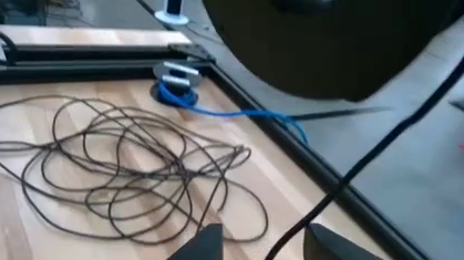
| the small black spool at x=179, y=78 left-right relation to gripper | left |
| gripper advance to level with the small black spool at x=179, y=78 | 409 millimeters |
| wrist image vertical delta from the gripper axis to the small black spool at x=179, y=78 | up by 13 millimeters |
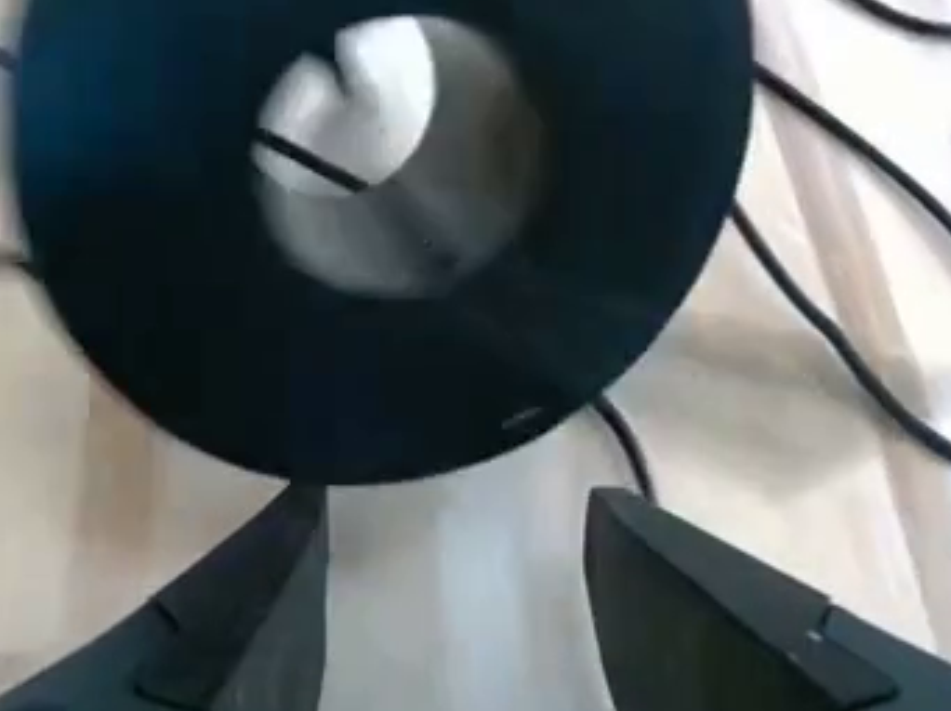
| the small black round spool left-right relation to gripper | left |
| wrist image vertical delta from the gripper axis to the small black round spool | up by 24 millimeters |
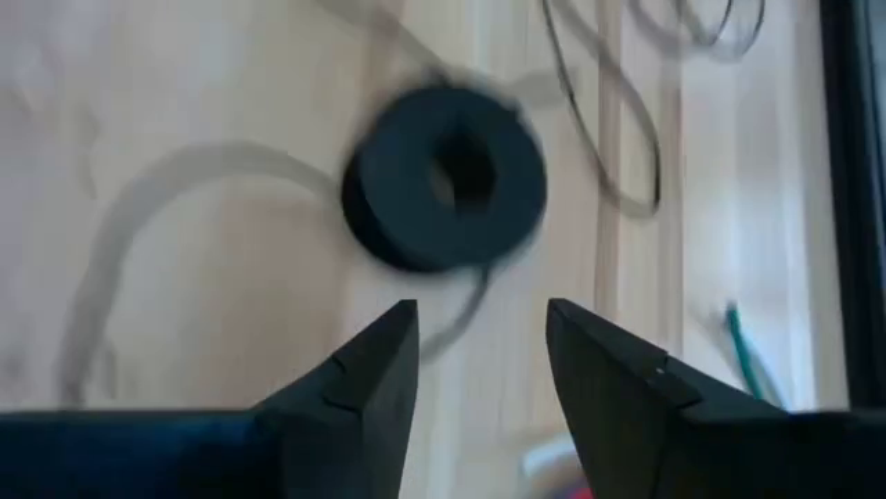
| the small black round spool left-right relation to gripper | left |
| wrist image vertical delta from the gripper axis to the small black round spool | up by 30 millimeters |
